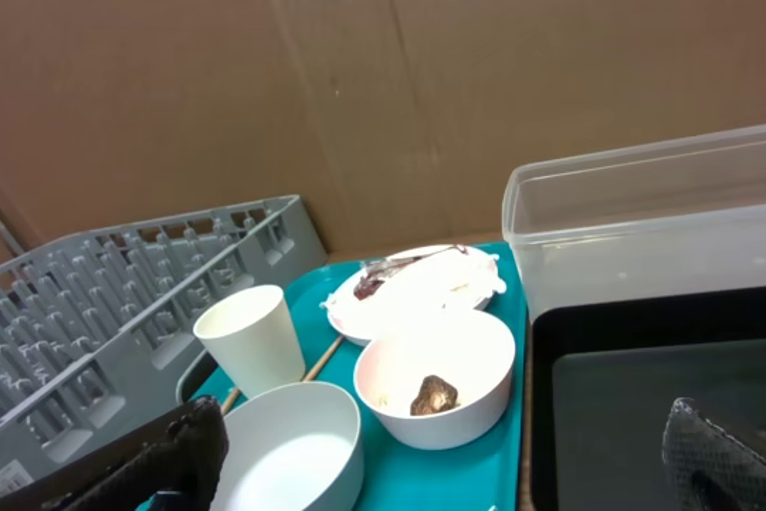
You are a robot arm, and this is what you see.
How far to the side of the end effector does the cup lie?
=> left by 0.159 meters
Report the depth value at the cup.
=> 0.362 meters
